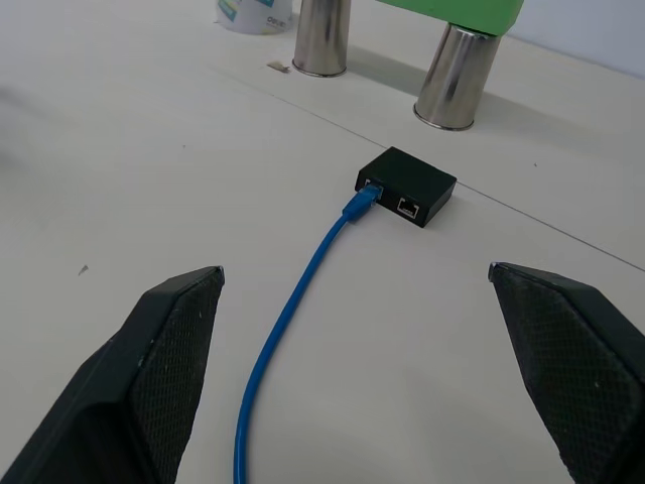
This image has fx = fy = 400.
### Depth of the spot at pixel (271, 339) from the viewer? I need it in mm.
184 millimeters

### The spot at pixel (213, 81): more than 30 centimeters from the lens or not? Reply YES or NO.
YES

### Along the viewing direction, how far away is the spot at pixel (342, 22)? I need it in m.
0.388 meters

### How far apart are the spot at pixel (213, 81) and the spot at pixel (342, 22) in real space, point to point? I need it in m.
0.139 meters

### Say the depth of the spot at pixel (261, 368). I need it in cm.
17.3 centimeters

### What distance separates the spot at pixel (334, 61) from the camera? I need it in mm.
412 millimeters

